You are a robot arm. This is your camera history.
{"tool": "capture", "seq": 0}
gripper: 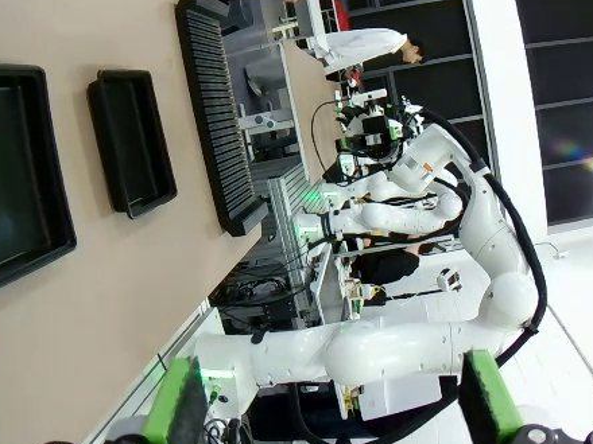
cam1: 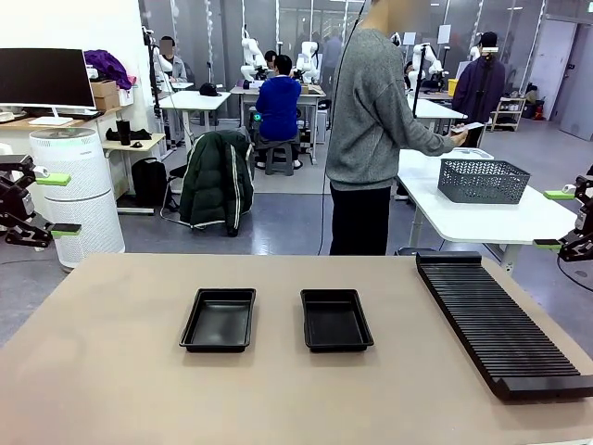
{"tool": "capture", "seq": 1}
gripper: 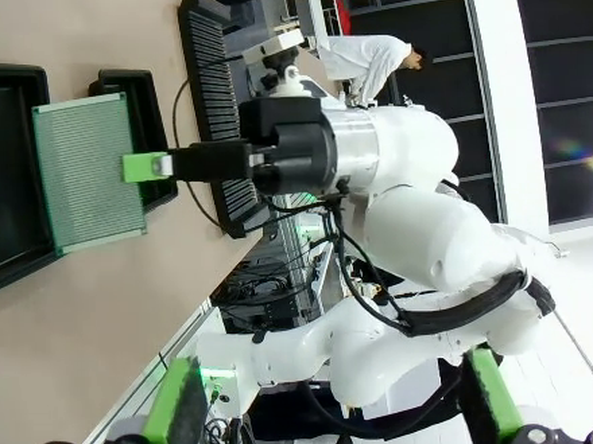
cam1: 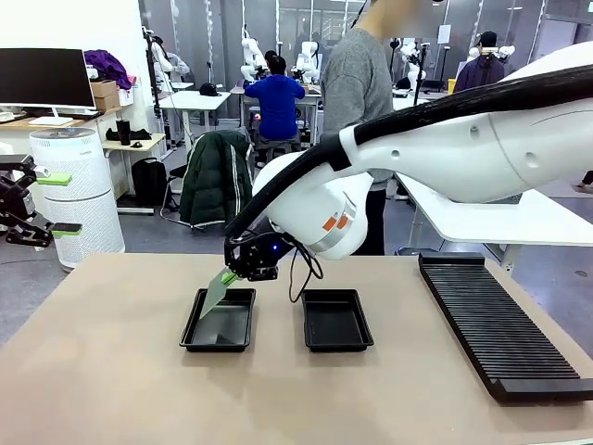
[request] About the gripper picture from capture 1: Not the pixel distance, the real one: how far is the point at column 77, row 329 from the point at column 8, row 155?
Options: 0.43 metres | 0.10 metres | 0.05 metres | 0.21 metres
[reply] 0.21 metres
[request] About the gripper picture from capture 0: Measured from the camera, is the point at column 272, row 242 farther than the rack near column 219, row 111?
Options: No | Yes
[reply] Yes
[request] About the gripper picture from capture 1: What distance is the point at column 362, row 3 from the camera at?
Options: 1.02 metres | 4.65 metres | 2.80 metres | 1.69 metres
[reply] 4.65 metres
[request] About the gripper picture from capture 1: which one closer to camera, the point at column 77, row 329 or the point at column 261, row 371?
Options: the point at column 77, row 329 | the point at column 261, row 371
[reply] the point at column 77, row 329
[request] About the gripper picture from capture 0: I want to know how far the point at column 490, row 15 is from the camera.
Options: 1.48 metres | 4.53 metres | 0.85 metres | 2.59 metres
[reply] 4.53 metres
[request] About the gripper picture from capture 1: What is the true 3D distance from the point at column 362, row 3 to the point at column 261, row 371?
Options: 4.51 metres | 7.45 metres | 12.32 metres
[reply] 4.51 metres
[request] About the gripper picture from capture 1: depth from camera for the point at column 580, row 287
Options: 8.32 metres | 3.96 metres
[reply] 3.96 metres
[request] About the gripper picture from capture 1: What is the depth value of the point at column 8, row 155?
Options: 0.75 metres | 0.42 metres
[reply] 0.42 metres
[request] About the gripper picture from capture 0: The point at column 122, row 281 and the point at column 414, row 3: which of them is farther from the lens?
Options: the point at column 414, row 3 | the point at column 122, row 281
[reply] the point at column 414, row 3
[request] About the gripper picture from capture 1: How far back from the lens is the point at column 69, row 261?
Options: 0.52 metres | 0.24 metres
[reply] 0.52 metres
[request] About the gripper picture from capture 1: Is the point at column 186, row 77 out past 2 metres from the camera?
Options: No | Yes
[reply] No
